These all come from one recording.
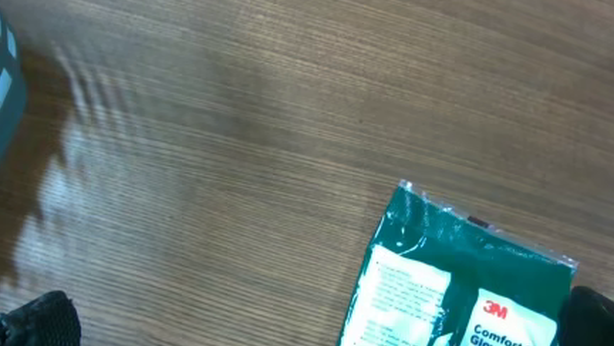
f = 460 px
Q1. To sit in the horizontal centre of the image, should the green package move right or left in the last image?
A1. left

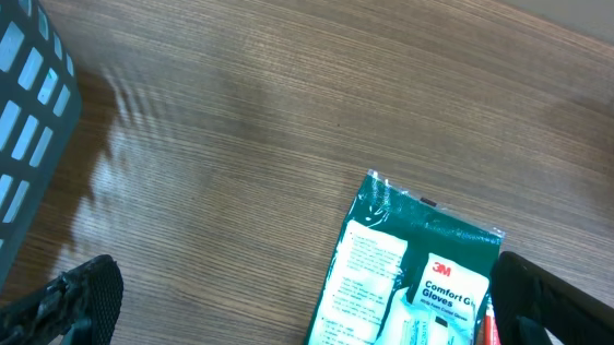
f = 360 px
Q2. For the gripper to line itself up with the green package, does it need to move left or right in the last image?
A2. right

